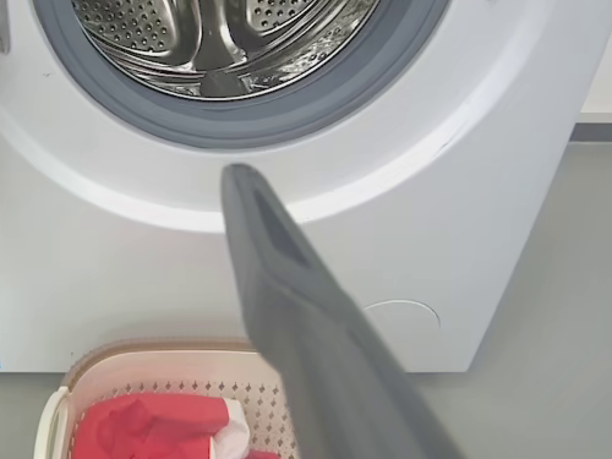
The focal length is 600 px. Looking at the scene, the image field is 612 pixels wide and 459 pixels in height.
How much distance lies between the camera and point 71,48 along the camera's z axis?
1.482 feet

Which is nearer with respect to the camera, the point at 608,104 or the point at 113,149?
the point at 113,149

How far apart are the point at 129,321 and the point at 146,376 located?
0.077m

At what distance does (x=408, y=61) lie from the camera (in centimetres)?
53.6

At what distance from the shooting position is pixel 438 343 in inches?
29.18

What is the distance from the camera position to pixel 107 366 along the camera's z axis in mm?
536

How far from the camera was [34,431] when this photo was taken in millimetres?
617

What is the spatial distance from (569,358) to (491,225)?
31.5 centimetres

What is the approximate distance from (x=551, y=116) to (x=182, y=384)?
16.00 inches

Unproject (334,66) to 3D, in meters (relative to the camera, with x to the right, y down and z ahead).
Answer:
(0.025, -0.143, 0.542)

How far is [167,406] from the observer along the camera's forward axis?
0.547 meters

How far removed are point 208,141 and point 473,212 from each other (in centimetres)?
26.2

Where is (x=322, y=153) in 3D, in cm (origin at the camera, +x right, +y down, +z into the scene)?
(1.4, -6.9, 57.0)

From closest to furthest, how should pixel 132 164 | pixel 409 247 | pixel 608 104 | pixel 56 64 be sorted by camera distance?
pixel 56 64 < pixel 132 164 < pixel 409 247 < pixel 608 104

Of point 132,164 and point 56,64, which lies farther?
point 132,164

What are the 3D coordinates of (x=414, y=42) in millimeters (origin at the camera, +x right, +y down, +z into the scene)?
(89, -156, 526)

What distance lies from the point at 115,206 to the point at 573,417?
57.5 cm

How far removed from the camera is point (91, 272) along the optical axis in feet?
1.870

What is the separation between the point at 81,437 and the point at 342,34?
41.6cm

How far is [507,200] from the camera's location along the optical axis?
0.631 metres

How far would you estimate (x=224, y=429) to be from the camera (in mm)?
565

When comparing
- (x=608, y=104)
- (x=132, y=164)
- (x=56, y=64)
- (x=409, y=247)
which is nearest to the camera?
(x=56, y=64)

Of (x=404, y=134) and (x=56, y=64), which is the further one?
(x=404, y=134)
